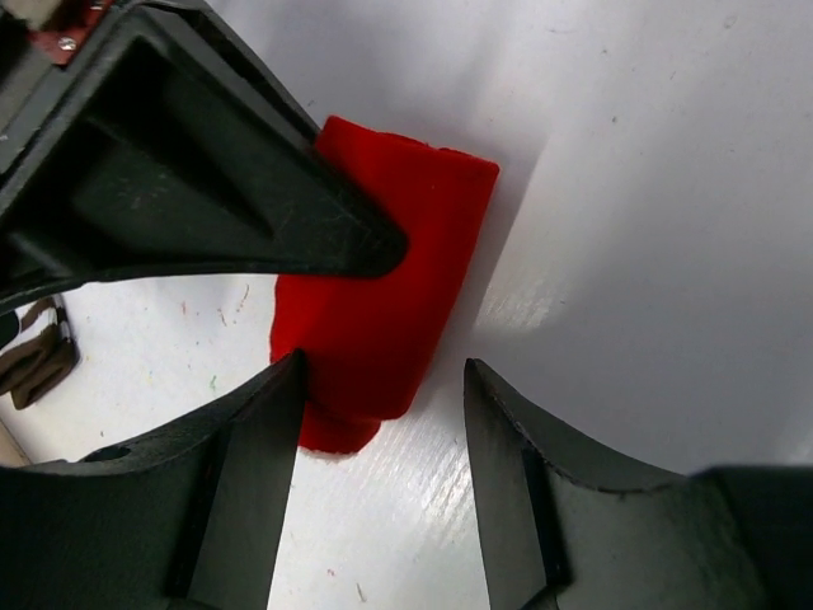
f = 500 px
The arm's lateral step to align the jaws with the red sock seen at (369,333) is 0.4 centimetres left.
